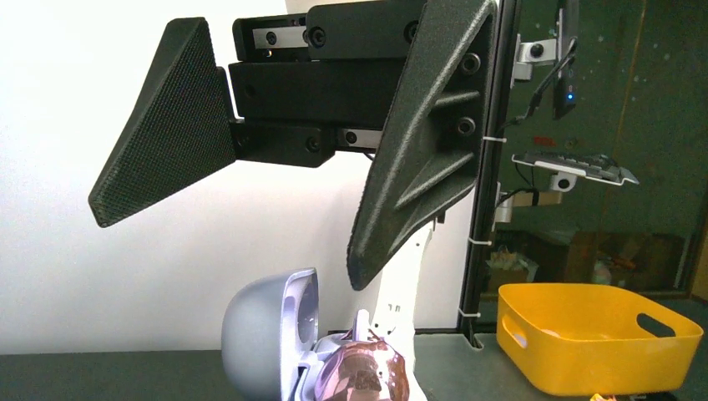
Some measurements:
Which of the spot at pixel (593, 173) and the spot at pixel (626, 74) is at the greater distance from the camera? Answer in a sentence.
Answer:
Of the spot at pixel (593, 173) and the spot at pixel (626, 74), the one farther from the camera is the spot at pixel (626, 74).
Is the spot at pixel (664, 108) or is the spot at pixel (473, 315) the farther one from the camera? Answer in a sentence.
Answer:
Of the two, the spot at pixel (664, 108) and the spot at pixel (473, 315), the farther is the spot at pixel (664, 108).
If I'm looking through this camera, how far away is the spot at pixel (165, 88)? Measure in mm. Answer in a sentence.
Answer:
The depth of the spot at pixel (165, 88) is 143 mm.
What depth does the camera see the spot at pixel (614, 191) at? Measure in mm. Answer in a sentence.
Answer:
In this image, the depth of the spot at pixel (614, 191) is roughly 2876 mm.
